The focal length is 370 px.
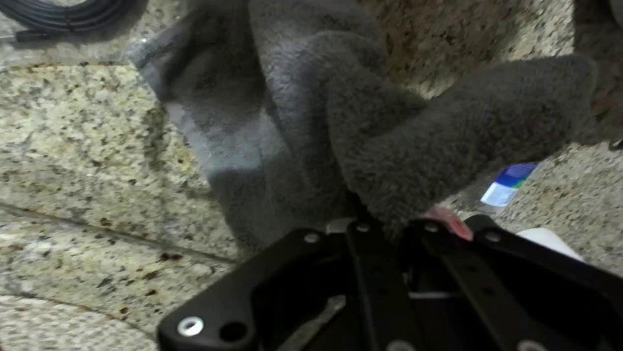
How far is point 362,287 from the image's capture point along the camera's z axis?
0.090m

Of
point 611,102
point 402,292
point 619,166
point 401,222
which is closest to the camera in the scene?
point 402,292

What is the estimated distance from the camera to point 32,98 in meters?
0.347

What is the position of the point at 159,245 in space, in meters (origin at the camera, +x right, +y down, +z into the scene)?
(-0.152, 0.070, 0.374)

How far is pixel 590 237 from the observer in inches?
28.93

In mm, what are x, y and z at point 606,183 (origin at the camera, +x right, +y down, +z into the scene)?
(513, 15, 647)

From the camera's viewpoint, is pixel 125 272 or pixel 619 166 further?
pixel 619 166

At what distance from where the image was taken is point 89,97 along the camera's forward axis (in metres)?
0.358

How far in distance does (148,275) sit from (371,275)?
31.4 cm

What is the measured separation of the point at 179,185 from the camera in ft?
1.440

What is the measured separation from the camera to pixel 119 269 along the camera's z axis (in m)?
0.337

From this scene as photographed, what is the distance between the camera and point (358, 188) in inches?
5.26

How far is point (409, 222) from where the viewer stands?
13.4 cm

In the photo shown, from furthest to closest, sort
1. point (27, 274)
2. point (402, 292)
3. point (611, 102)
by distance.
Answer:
point (611, 102)
point (27, 274)
point (402, 292)

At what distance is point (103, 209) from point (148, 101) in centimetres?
11.9

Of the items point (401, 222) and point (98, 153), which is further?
point (98, 153)

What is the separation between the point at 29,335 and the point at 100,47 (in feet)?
0.907

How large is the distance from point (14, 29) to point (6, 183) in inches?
5.32

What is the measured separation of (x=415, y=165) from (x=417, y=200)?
0.040 ft

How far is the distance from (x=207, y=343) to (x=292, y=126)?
9.6 centimetres

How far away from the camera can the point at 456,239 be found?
0.403ft

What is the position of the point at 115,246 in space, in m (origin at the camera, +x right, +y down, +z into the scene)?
(-0.178, 0.065, 0.337)

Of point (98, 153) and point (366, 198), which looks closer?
point (366, 198)
